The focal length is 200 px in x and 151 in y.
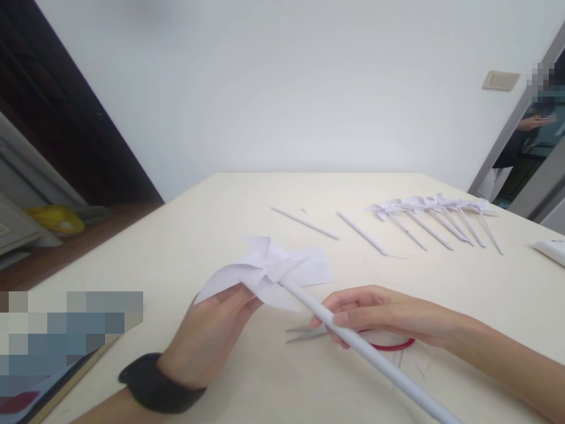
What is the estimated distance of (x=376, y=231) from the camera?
404mm

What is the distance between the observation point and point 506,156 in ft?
3.427

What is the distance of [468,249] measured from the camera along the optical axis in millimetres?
304

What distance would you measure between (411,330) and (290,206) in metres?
0.458

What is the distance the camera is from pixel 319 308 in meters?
0.178

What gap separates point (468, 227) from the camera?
0.367 meters

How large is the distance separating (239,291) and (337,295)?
98 millimetres

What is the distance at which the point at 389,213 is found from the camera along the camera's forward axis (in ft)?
1.529

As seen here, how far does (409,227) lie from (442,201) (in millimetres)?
209

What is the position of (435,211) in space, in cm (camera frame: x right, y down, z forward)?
(42.0, -0.3, 45.7)

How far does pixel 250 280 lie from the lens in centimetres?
21.1

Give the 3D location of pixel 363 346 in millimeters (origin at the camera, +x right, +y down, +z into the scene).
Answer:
(65, 149, 148)

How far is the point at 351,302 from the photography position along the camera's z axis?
0.627 ft

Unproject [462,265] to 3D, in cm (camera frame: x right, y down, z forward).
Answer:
(31.1, 12.6, 26.9)

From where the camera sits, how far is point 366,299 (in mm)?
182

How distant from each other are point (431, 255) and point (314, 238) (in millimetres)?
234

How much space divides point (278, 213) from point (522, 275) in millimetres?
518
